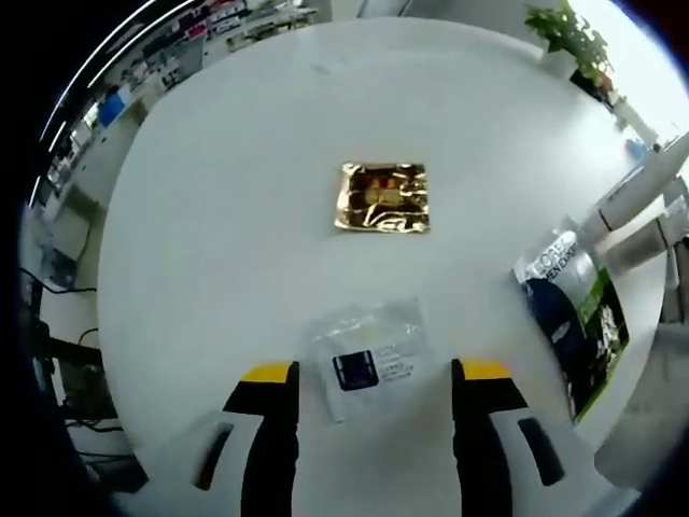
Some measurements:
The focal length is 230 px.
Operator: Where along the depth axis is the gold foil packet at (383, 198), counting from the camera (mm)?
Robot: It's about 156 millimetres away.
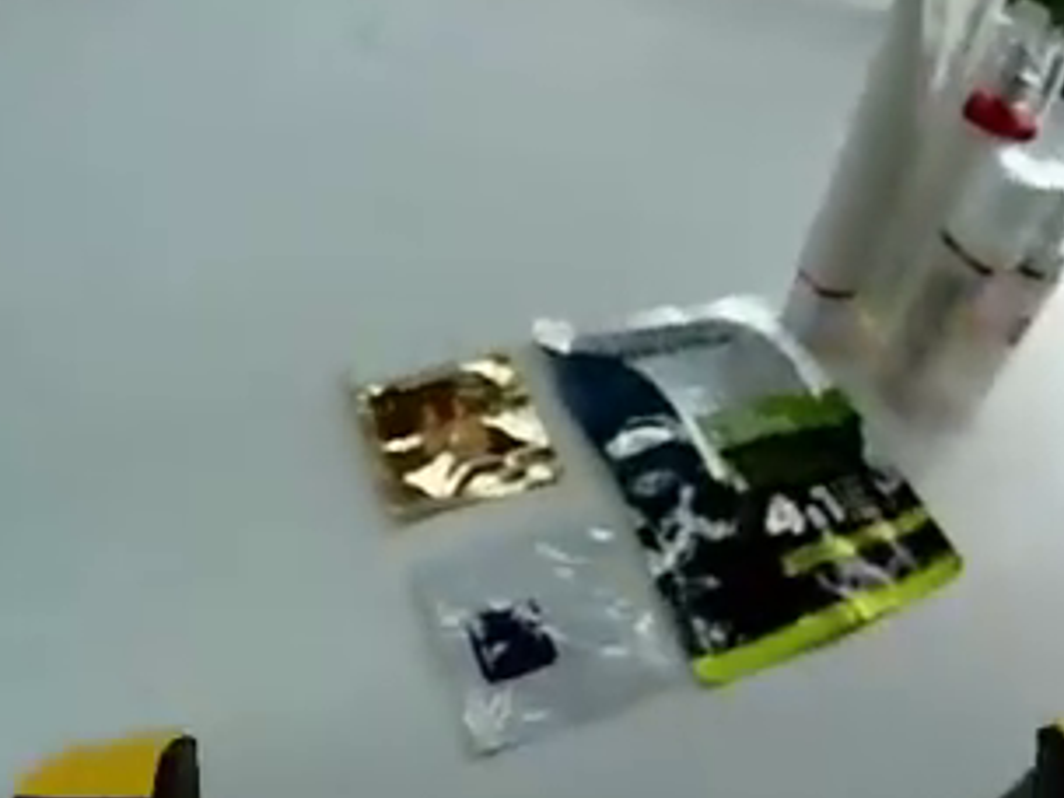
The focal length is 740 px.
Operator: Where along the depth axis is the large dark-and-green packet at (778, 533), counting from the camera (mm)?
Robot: It's about 248 millimetres away.
